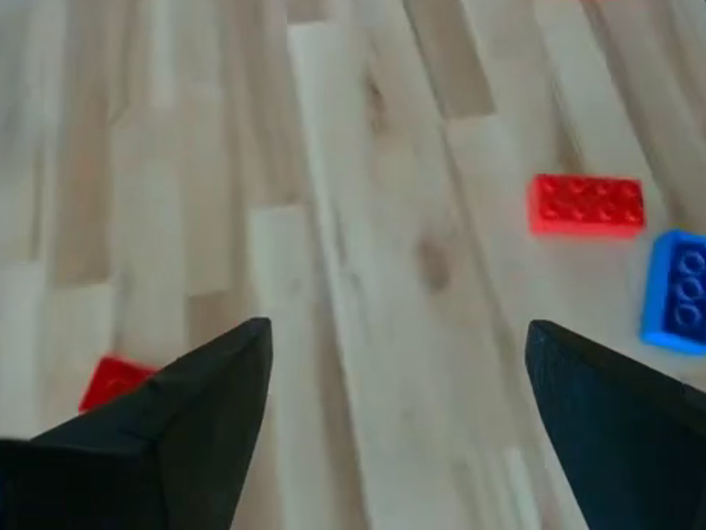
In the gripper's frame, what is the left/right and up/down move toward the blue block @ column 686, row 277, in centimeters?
Aligning the claw with the blue block @ column 686, row 277 in the gripper frame takes 17.4 cm to the right and 5.1 cm down.
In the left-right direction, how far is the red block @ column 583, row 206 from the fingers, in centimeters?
The horizontal offset in the image from the tool tip to the red block @ column 583, row 206 is 11.9 cm to the right.
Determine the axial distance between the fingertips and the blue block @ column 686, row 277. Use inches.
The blue block @ column 686, row 277 lies ahead of the gripper tips, along the gripper axis, by 6.5 in.
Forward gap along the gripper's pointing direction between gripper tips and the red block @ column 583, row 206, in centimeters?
Measured along the approach axis, the fingertips are short of the red block @ column 583, row 206 by 18.9 cm.
